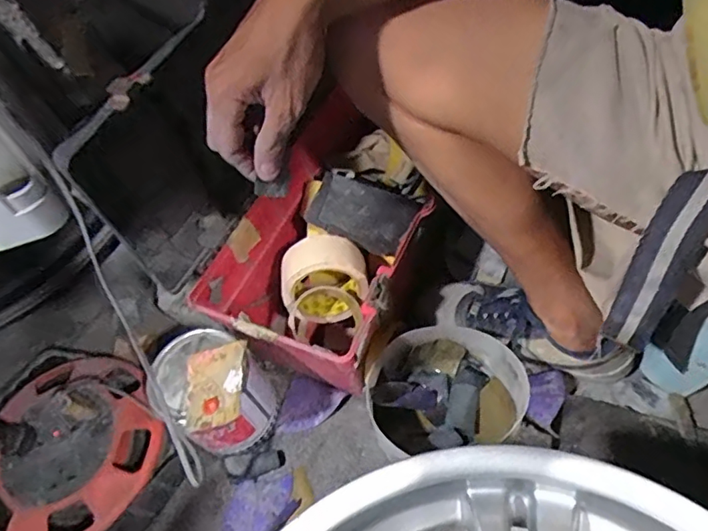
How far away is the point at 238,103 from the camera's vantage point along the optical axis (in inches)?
14.90

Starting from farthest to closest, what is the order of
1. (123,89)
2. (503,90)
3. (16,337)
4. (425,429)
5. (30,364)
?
(16,337) → (30,364) → (425,429) → (123,89) → (503,90)

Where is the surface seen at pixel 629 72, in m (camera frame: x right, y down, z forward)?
(0.213, -0.149, 0.396)

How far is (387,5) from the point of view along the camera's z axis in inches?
14.92

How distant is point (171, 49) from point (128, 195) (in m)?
0.13

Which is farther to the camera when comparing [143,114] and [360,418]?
[360,418]

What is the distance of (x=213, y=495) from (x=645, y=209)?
0.53 metres

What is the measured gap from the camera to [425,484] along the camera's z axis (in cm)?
39.6

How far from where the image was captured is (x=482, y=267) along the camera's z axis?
0.72 metres

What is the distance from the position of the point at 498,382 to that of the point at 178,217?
0.39m

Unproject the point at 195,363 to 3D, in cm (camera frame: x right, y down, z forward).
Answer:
(-15.9, 9.9, 55.5)

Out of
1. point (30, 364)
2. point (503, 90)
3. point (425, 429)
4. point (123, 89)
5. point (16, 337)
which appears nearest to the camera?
point (503, 90)

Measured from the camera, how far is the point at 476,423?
58.7 centimetres

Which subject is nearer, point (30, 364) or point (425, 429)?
point (425, 429)

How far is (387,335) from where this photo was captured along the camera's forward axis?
1.943ft

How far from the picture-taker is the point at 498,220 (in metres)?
0.50

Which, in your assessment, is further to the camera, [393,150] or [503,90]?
[393,150]

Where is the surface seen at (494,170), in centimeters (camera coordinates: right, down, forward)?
(12.8, -8.6, 47.4)

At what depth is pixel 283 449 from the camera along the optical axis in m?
0.62

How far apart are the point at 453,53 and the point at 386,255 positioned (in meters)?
0.31

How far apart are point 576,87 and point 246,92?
248 mm

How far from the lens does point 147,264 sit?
1.814 ft

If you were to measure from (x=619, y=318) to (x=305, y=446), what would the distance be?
1.216 feet
